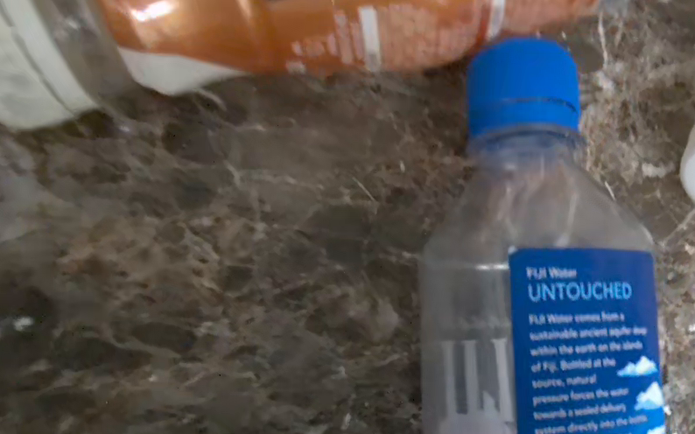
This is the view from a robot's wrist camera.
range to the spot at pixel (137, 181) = 7 inches
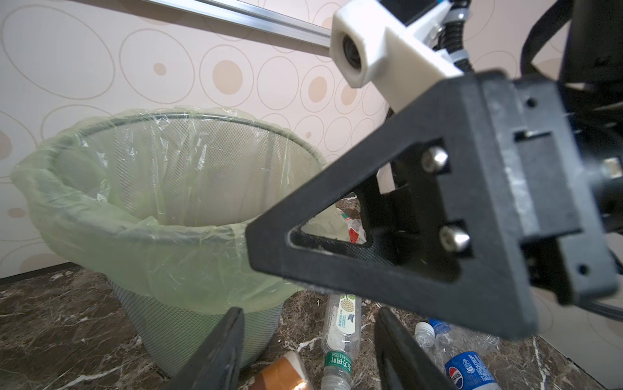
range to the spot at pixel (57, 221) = 5 inches
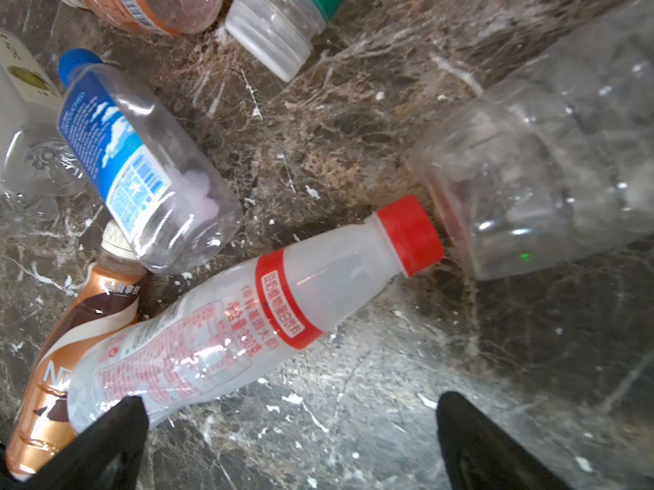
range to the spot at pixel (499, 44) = 5 inches
